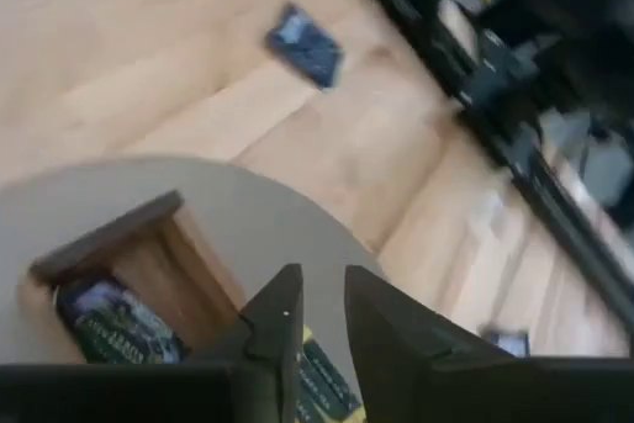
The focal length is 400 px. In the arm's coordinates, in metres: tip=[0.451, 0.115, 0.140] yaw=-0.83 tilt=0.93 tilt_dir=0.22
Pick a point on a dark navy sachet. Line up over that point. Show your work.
Dark navy sachet: pixel (300, 42)
Spot straight below the gripper: (161, 335)
Offset right in the picture ≈ 0.089 m
Offset up in the picture ≈ 0.262 m
Picture right, in the arm's axes = (cos(yaw), sin(yaw)) = (cos(-0.83), sin(-0.83)) = (0.675, -0.738)
Picture up, in the arm's axes = (-sin(yaw), cos(yaw)) = (0.738, 0.675)
Move = offset right × picture right + offset up × picture up = 0.089 × (0.675, -0.738) + 0.262 × (0.738, 0.675) = (0.253, 0.111) m
Target = tip + move = (0.451, 0.115) + (0.253, 0.111) = (0.704, 0.226) m
Distance to move = √(0.253² + 0.111²) = 0.276 m
Already lined up (within 0.02 m)? 0.276 ≥ 0.02, so no
